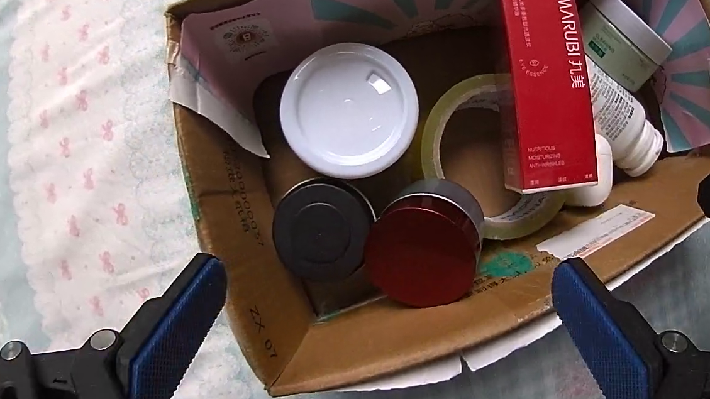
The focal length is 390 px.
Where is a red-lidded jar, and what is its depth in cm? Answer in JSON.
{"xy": [423, 245], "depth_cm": 17.0}
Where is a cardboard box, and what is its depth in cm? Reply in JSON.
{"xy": [297, 352], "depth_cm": 16.2}
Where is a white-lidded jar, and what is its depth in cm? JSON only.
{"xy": [619, 41], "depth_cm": 20.7}
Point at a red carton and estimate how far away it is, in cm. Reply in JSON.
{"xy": [549, 146], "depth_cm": 17.5}
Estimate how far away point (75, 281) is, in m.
0.205
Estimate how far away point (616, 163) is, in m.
0.234
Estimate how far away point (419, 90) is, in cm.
24.5
